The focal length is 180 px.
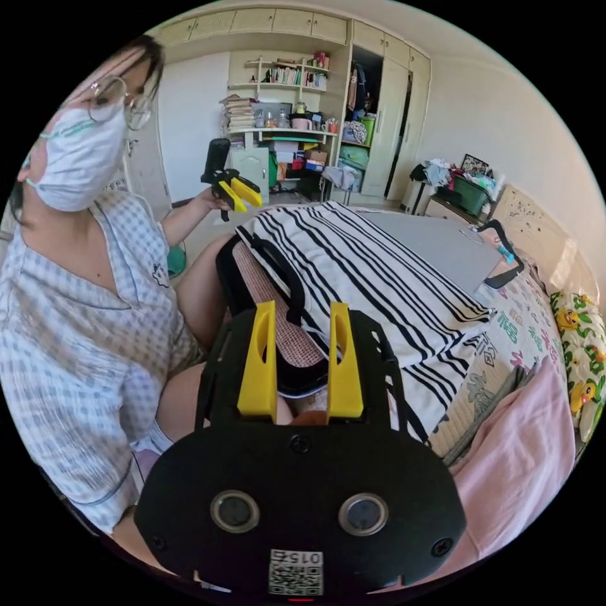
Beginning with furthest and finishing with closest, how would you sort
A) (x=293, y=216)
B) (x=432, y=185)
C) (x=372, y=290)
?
(x=432, y=185)
(x=293, y=216)
(x=372, y=290)

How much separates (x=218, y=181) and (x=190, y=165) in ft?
8.620

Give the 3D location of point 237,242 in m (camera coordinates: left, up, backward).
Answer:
(0.172, 0.173, -0.440)

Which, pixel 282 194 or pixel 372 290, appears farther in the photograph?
pixel 282 194

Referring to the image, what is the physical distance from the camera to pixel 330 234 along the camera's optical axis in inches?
16.73

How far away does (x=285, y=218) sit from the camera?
46.2 centimetres

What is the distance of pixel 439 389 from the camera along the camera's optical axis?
0.642 feet

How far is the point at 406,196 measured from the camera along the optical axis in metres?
2.158

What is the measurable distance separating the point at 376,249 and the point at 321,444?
1.453 feet

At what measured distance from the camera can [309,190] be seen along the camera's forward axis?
208.5 centimetres

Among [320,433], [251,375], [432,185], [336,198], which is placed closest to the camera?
[320,433]

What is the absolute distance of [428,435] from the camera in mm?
159

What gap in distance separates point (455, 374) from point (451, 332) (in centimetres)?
7.8

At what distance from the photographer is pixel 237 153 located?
1.442 meters

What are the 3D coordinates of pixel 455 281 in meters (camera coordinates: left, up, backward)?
(-0.403, 0.067, -0.361)

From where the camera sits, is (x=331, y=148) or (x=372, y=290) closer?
(x=372, y=290)

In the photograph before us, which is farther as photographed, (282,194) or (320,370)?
(282,194)

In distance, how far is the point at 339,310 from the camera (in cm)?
10.7

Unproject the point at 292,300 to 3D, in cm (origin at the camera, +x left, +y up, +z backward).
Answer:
(1.4, 1.1, -28.2)

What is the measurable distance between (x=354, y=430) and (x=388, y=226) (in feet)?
2.053

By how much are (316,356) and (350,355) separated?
0.171 m

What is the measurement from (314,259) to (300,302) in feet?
0.389

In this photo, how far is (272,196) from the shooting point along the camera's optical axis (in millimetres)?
2288
